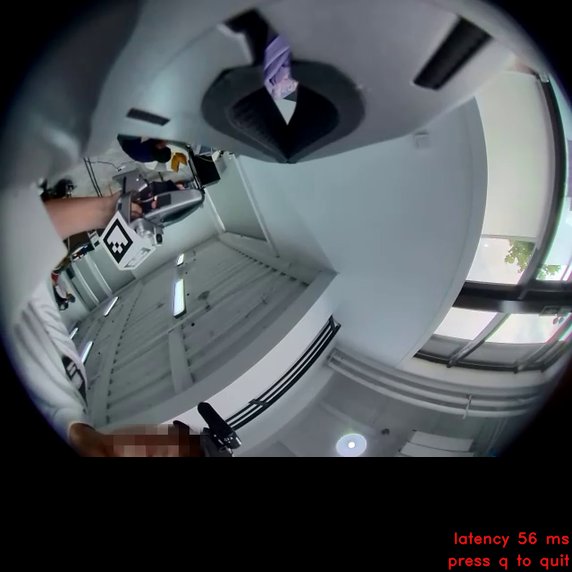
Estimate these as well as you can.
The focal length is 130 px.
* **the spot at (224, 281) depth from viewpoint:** 2.4 metres.
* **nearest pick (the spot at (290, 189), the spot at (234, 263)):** The spot at (290, 189).
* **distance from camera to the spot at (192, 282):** 2.7 metres.
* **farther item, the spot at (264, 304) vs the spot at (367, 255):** The spot at (264, 304).
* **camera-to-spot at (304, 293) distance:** 1.3 metres.
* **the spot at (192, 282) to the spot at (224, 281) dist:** 1.1 metres.
